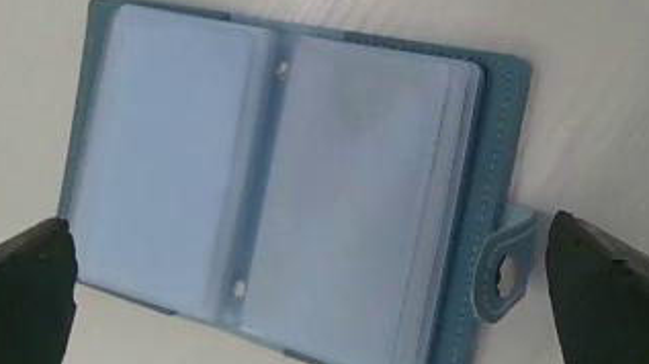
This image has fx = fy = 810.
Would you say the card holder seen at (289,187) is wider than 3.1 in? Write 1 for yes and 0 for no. 1
